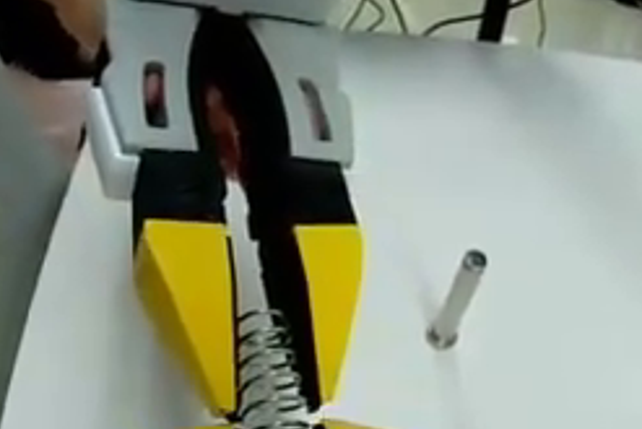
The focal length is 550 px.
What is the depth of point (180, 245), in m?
0.135
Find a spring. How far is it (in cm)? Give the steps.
Location: (274, 417)
Edge pixels: (234, 416), (310, 411)
Size in pixels = sqrt((310 - 234)**2 + (416 - 411)**2) = 76 px
Actual size ~ 1.8 cm
Depth = focal length * actual size / size in pixels = 550 * 1.8 / 76 = 13.0 cm
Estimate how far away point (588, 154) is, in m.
0.421
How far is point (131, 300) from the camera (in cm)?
27.9
